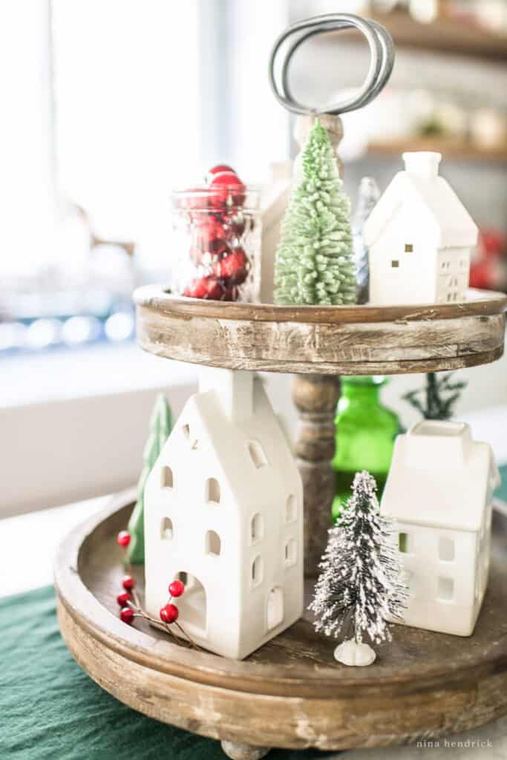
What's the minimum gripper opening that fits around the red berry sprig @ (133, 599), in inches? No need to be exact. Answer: 2 inches
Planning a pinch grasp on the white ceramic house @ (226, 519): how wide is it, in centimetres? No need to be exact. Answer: 11 centimetres
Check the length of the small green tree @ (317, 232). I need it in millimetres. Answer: 125 millimetres
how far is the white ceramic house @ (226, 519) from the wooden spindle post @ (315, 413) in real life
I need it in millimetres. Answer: 187 millimetres
